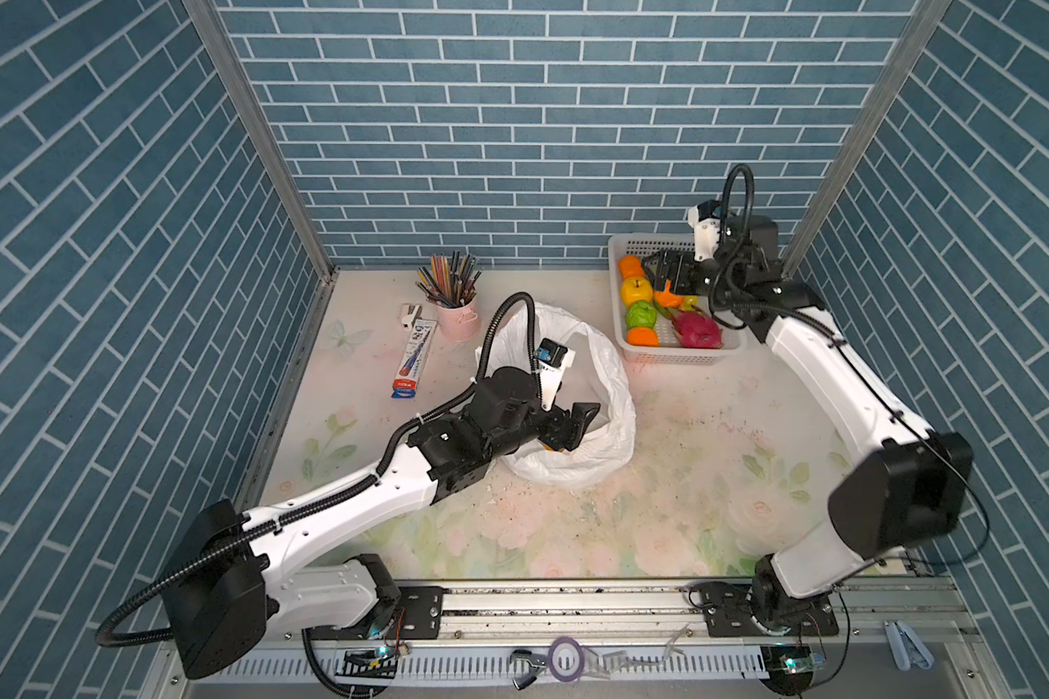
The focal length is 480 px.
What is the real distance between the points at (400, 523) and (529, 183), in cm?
72.9
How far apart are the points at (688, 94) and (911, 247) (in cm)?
48.8
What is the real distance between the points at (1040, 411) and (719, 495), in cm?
45.8
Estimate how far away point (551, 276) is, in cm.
123.8
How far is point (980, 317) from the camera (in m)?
0.728
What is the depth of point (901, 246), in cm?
88.4
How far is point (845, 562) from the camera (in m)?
0.530
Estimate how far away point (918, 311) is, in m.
0.842
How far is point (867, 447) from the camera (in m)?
0.461
